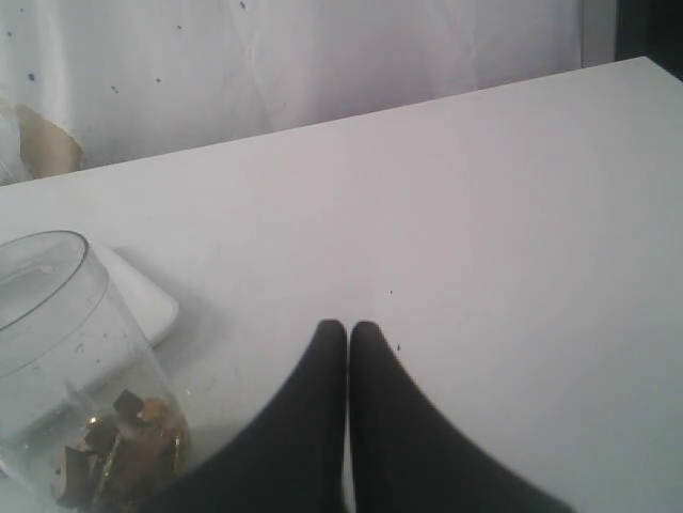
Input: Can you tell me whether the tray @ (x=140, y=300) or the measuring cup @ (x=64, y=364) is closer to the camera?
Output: The measuring cup, by the look of it.
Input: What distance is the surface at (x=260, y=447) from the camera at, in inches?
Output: 3 inches, roughly.
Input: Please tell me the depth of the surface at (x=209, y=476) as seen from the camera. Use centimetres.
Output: It's roughly 6 centimetres from the lens.
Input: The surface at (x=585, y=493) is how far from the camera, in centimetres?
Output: Estimated at 27 centimetres.
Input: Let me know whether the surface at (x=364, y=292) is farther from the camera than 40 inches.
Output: no
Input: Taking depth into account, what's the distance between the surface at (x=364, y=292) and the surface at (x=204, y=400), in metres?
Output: Best guess: 0.15 metres.
